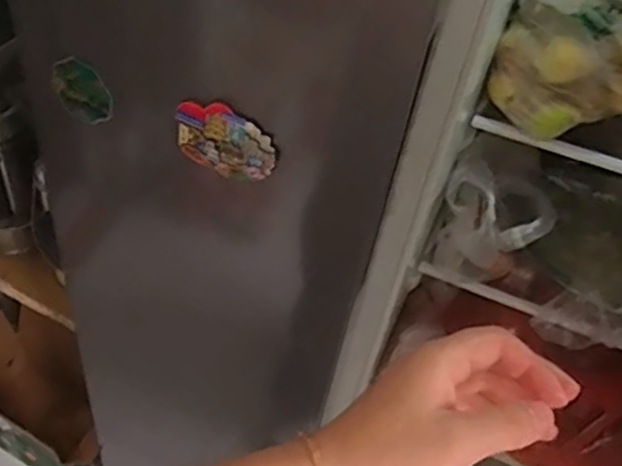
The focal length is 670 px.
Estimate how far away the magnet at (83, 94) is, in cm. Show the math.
Edge pixels: (62, 59), (101, 123)
Real size ≈ 7.4 cm
Apparent size = √((101 − 62)² + (123 − 59)²) = 75 px
Depth = focal length × real size ÷ apparent size = 670 × 7.4 ÷ 75 = 66.1 cm
